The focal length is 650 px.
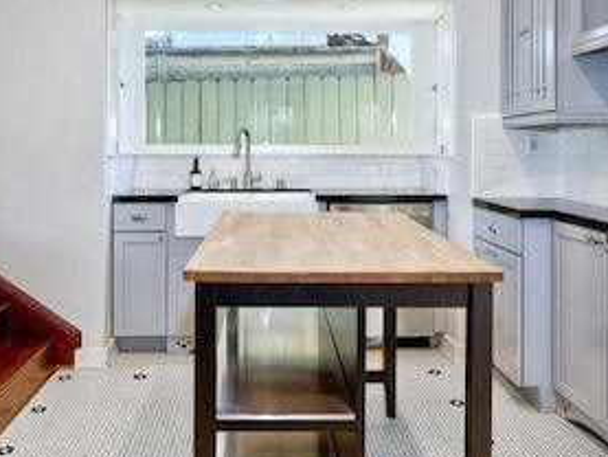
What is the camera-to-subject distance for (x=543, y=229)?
299 cm

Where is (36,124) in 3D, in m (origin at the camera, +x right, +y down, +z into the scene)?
(-1.49, -0.59, 3.52)

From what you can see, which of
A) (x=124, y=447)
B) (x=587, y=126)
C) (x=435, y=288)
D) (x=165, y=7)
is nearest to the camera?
(x=435, y=288)

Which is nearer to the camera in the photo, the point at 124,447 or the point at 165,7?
the point at 124,447

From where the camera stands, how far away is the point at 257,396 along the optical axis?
1.82 metres

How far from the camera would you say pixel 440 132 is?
13.2 feet

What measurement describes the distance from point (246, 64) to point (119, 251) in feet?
5.18

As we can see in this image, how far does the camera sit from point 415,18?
431 centimetres

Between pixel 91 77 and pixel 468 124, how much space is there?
84.4 inches

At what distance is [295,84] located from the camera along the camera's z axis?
14.4 ft

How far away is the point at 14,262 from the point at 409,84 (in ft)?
8.99

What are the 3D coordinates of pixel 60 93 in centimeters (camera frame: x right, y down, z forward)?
(-135, -76, 350)

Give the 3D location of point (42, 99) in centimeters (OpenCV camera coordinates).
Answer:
(-145, -72, 350)

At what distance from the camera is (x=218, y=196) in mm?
3725

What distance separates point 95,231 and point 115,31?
1.23 meters

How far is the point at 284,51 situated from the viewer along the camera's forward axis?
441 cm

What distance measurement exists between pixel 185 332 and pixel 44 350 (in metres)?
0.75

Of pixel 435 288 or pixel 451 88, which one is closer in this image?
pixel 435 288

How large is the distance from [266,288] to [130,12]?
318cm

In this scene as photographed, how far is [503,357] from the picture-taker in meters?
3.28

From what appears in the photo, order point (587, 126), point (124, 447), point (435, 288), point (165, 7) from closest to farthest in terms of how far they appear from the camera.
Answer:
point (435, 288)
point (124, 447)
point (587, 126)
point (165, 7)

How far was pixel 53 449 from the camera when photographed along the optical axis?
2686 millimetres

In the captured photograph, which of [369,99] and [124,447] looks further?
[369,99]
